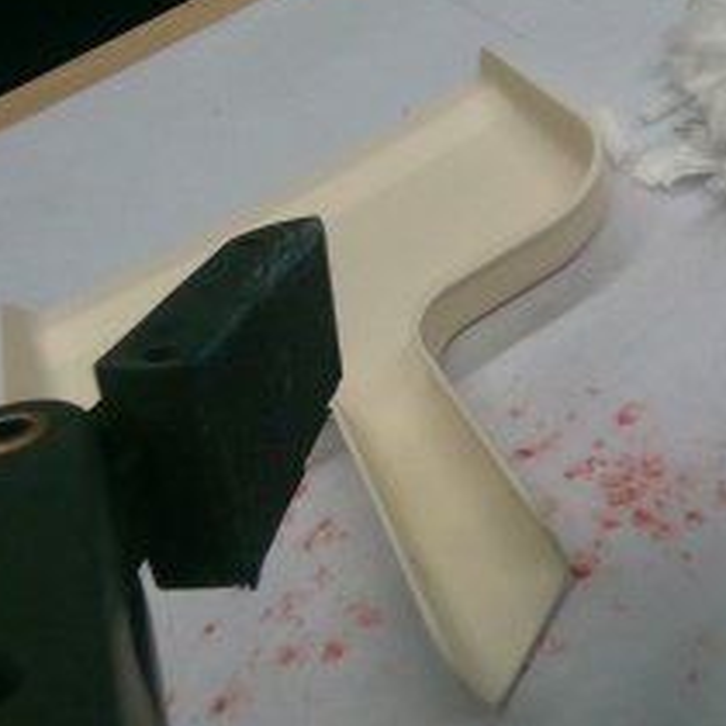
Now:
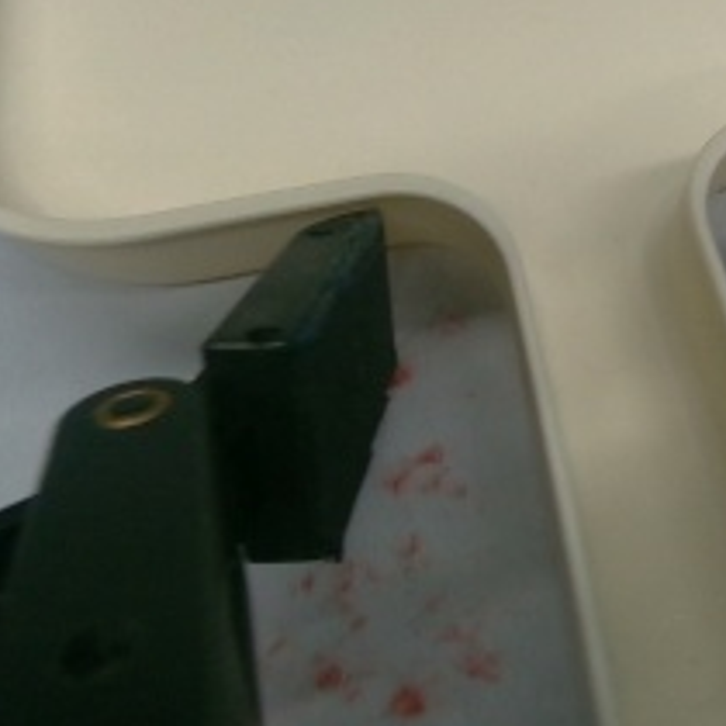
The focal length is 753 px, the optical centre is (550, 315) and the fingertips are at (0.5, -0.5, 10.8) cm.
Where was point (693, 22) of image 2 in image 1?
[424, 249]
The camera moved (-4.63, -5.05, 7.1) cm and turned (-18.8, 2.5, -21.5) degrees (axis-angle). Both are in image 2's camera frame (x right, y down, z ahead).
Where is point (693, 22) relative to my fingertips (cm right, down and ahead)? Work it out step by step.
Match in image 1: (424, 249)
Lens distortion: small
With the camera's turn undone = (424, 249) rotated by (18.8, -2.5, 21.5) degrees = (462, -68)
Shift in x = 462 − 693 = -231 px
Pixels from centre = 462 − 550 = -88 px
Depth = (focal length × move right − pixels from centre × move ahead) ÷ shift = (753 × (-4.63) − (-88) × 7.1) ÷ (-231) = (-3486.39 − (-624.8)) ÷ (-231) = -2861.59 ÷ (-231) = 12.4 cm
Right of the camera = (x − centre x) × depth ÷ focal length = (693 − 550) × 12.4 ÷ 753 = 2.4 cm
Down from the camera = (y − centre y) × depth ÷ focal length = (22 − 315) × 12.4 ÷ 753 = -4.8 cm
From the fingertips = (right, down, depth) − fingertips = (2.4, -4.8, 12.4) − (0.5, -0.5, 10.8) = (1.9, -4.3, 1.6) cm
Between the fingers? no
